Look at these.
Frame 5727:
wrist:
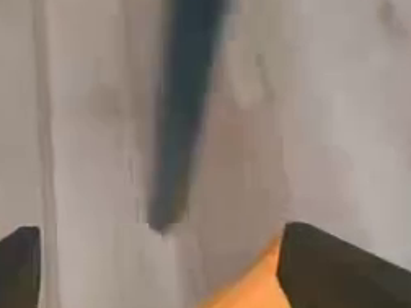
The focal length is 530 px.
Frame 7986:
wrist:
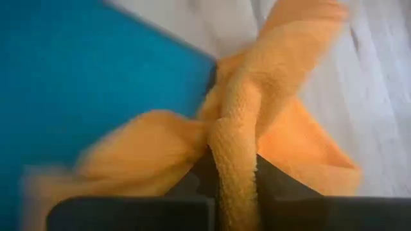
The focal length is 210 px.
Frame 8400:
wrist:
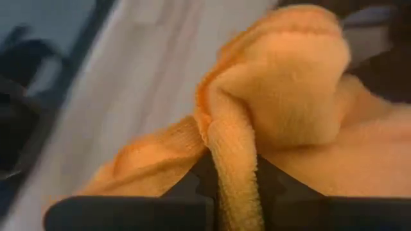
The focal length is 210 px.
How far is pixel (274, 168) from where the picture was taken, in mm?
77
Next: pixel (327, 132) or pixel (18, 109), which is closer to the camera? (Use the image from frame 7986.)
pixel (18, 109)
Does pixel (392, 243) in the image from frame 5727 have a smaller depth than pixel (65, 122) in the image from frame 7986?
No.
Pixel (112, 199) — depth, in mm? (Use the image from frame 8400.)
35
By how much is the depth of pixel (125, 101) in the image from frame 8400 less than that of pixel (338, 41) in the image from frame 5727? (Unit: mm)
169
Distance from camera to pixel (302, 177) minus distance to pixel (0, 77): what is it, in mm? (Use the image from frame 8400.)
-21
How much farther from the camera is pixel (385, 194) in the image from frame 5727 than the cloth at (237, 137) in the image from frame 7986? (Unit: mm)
159
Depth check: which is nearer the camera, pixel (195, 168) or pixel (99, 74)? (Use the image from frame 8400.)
pixel (195, 168)
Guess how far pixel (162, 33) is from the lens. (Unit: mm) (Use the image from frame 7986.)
122
